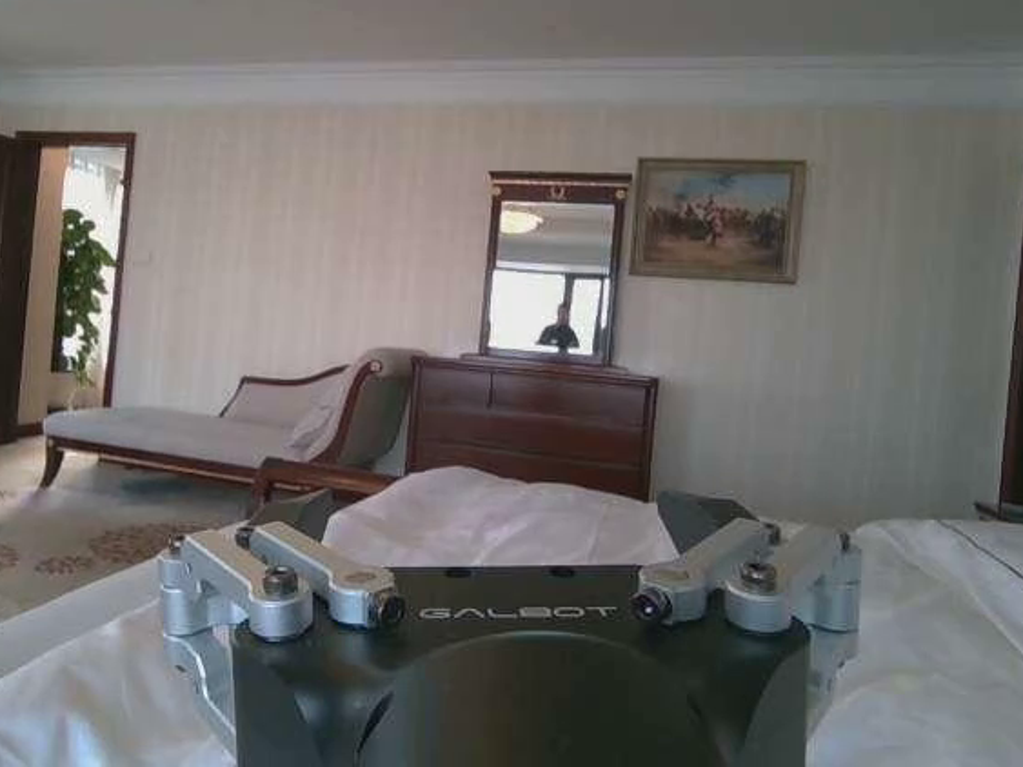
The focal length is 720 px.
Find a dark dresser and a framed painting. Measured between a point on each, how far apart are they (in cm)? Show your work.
Dark dresser: at (504, 417), depth ≈ 329.1 cm
Framed painting: at (715, 220), depth ≈ 350.0 cm
Offset across the image ≈ 140.4 cm
Depth offset = 350.0 - 329.1 = 20.9 cm
Total distance = √(offset across the image² + depth offset²) = √(140.4² + 20.9²) = 141.9 cm
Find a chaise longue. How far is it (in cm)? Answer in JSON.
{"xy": [335, 417], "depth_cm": 326.9}
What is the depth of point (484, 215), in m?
3.790
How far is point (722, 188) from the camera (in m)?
3.495
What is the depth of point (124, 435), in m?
3.483
